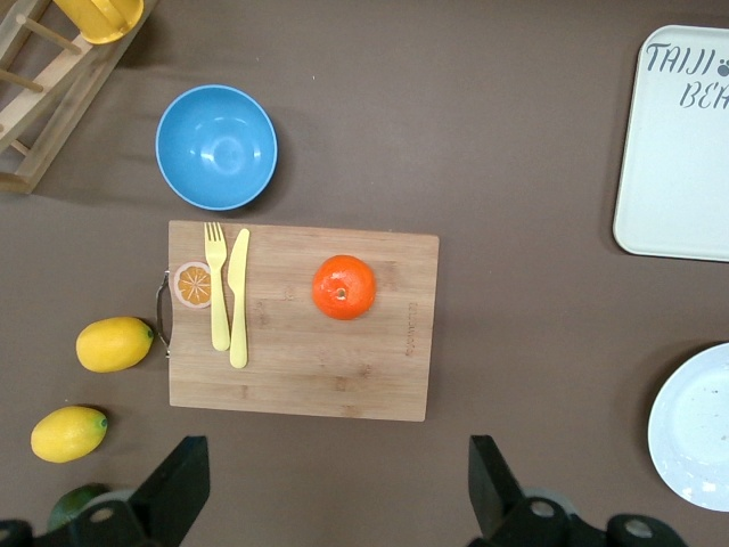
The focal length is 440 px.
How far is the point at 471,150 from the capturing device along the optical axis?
53.5cm

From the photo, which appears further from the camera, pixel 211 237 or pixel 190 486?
pixel 211 237

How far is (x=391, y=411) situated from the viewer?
56.3 centimetres

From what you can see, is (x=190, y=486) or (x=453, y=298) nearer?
(x=190, y=486)

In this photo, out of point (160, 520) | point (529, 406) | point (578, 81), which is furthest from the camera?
point (529, 406)

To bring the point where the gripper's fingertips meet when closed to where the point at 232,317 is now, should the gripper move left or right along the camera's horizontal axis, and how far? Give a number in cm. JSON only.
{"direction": "left", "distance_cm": 15.8}

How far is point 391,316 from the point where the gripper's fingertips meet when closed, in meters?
0.39

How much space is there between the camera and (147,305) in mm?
558

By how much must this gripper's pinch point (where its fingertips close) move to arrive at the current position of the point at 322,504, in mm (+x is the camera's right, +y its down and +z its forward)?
(-50, 240, 423)

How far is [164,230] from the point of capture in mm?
547

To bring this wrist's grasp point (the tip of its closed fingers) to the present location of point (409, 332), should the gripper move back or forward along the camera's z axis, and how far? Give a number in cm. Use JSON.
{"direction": "forward", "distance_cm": 38.6}

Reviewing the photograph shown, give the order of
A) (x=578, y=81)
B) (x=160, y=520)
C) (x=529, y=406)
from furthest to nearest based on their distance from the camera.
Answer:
(x=529, y=406) → (x=578, y=81) → (x=160, y=520)

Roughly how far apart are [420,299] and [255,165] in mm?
255

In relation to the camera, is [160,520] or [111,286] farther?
[111,286]

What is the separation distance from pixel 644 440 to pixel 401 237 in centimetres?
42.0

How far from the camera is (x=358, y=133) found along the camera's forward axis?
53.4 centimetres

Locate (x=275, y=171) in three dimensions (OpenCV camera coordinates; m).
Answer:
(-0.114, -0.131, 0.540)

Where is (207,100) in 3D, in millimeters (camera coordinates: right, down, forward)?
(-181, -201, 496)

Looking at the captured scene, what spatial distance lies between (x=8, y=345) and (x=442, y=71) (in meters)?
0.65

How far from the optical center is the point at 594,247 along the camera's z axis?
548 mm

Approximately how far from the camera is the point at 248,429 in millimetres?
576

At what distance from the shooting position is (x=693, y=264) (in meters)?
0.55

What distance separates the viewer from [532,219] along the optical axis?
54.5 centimetres

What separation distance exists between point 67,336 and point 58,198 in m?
0.17

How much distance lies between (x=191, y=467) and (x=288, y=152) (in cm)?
45.6

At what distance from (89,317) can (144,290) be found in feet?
0.27

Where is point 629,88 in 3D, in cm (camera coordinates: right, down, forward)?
(31.4, -22.8, 52.5)
